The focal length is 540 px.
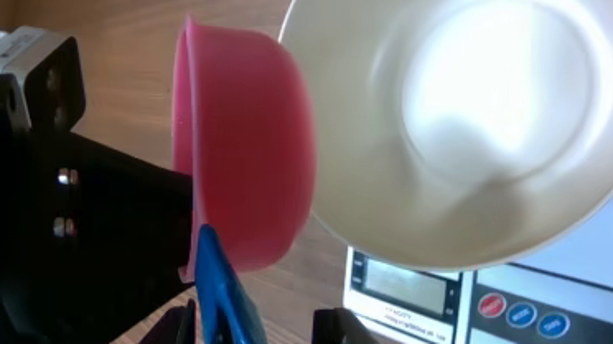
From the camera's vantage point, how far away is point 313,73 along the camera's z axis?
0.924 feet

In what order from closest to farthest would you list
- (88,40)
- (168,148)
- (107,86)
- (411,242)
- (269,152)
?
(269,152), (411,242), (168,148), (107,86), (88,40)

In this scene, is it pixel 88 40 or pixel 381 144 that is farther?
pixel 88 40

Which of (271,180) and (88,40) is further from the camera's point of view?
(88,40)

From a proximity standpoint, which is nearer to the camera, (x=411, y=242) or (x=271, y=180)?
(x=271, y=180)

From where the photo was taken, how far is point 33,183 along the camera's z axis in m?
0.15

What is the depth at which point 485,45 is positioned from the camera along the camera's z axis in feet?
0.88

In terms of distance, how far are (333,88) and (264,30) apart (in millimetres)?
160

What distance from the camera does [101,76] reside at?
58.6 cm

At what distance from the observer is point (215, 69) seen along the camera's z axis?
14.1 cm

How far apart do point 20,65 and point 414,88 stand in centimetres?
19.4

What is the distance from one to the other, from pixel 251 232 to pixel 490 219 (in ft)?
0.47

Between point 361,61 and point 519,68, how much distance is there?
0.264 ft

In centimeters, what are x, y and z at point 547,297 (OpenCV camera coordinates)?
(11.2, 5.8, 26.2)

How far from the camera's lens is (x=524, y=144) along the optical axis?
25.4 cm

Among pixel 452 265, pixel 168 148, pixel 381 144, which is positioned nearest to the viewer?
pixel 452 265

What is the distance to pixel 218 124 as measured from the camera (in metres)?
0.14

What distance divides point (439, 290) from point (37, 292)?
0.22m

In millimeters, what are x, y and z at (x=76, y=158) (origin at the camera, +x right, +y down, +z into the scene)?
(-71, -4, 160)

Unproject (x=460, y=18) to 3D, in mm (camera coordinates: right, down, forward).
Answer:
(78, -78, 274)

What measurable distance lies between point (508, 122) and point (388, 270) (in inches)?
4.33

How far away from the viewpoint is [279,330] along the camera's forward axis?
0.39 metres

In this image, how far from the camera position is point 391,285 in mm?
317
